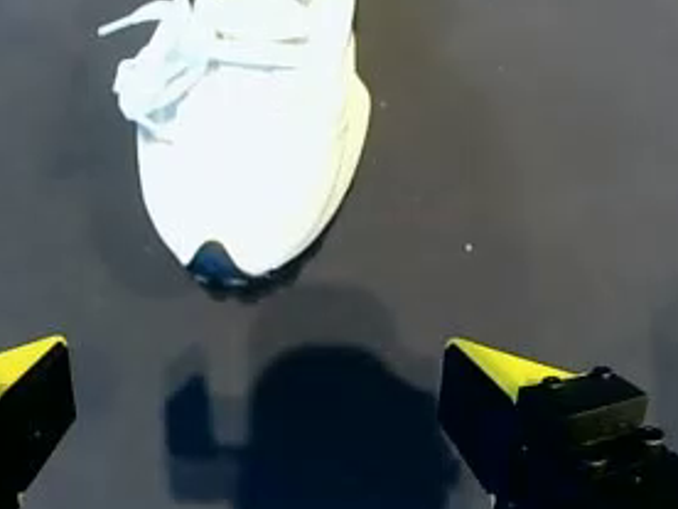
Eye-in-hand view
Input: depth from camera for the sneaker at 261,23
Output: approximately 7.7 in
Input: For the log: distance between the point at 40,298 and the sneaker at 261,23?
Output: approximately 7.2 in
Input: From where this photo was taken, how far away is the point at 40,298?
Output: approximately 9.6 in
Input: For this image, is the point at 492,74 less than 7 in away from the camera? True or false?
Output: false
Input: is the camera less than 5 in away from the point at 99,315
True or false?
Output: false
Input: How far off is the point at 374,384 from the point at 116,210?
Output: approximately 6.2 in
